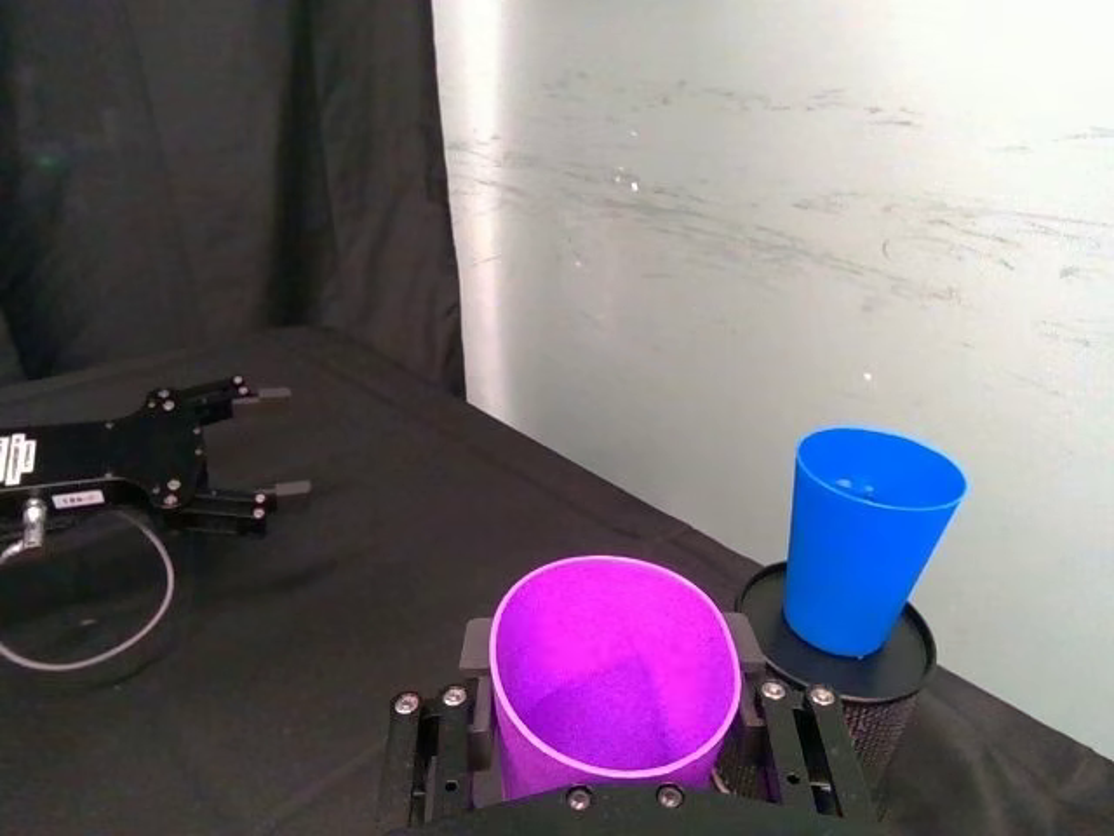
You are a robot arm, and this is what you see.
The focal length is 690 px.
A ruler laid along the blue cup would read about 95 millimeters.
From where the picture was taken, the blue cup is about 301 millimeters away.
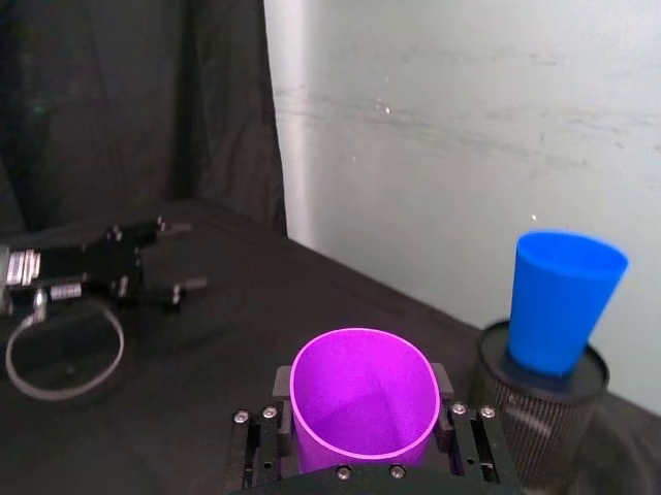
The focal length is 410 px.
From where the picture was taken, the blue cup is about 230 millimeters away.
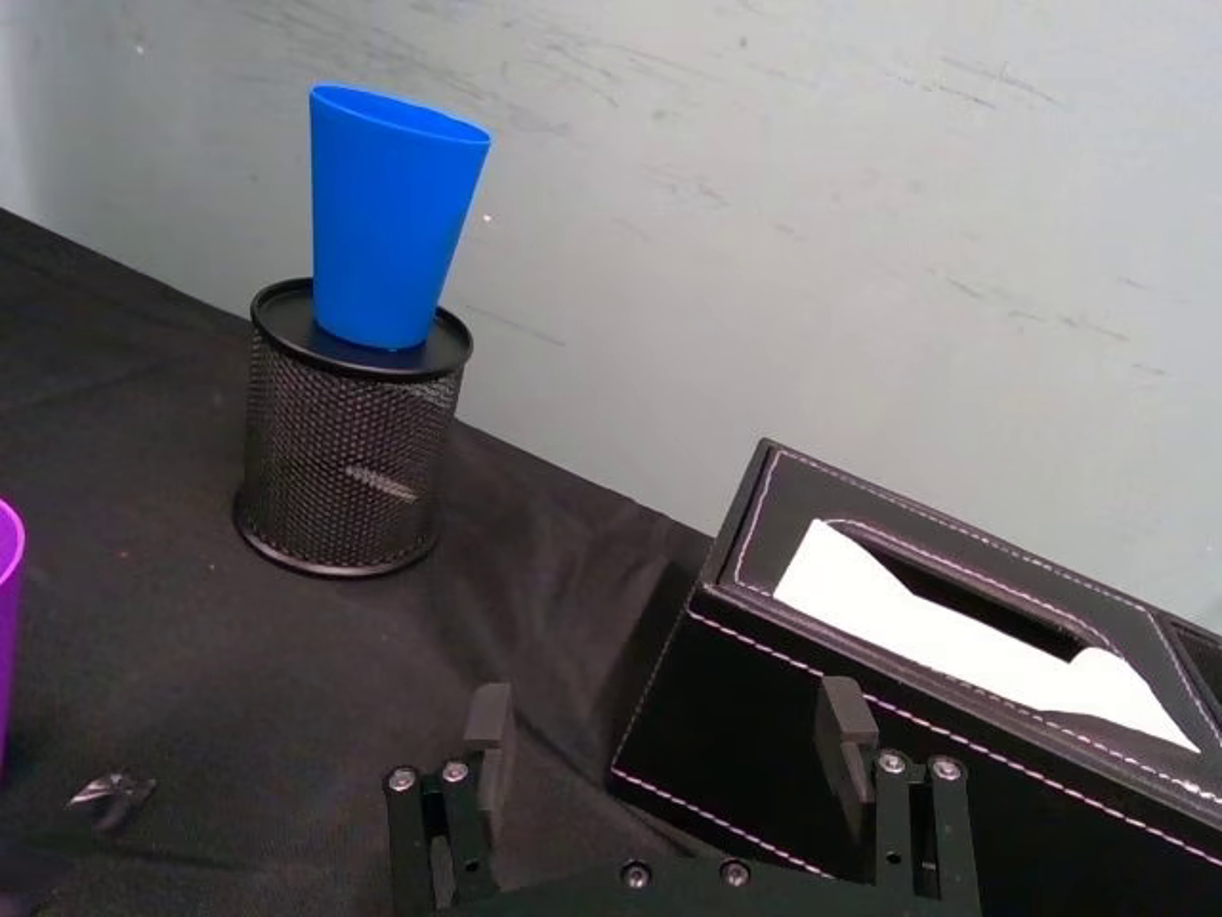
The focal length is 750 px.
From where the picture was taken, the blue cup is about 243 millimeters away.
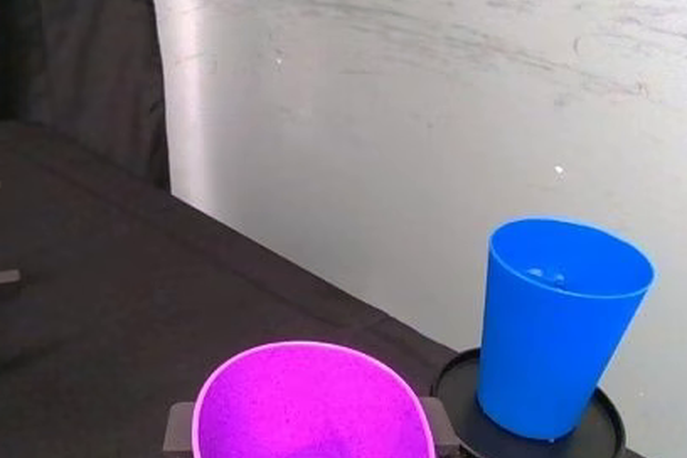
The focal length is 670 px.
From where the picture was taken, the blue cup is about 251 millimeters away.
